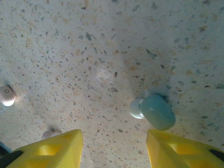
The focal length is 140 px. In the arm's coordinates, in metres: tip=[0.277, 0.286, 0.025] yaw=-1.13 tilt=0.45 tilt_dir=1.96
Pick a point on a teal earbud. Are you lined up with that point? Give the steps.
Teal earbud: pixel (157, 112)
Spot straight below the gripper: (122, 123)
Error right in the image ≈ 0.025 m
Error up in the image ≈ 0.024 m
Image right, in the arm's axes = (cos(yaw), sin(yaw)) = (cos(-1.13), sin(-1.13)) = (0.427, -0.904)
Image up, in the arm's axes = (-sin(yaw), cos(yaw)) = (0.904, 0.427)
Move = error right × image right + error up × image up = 0.025 × (0.427, -0.904) + 0.024 × (0.904, 0.427) = (0.032, -0.012) m
New position = tip + move = (0.277, 0.286) + (0.032, -0.012) = (0.309, 0.274) m
Distance to move = √(0.032² + (-0.012)²) = 0.034 m
Lined up (within 0.02 m)? 0.034 ≥ 0.02, so no
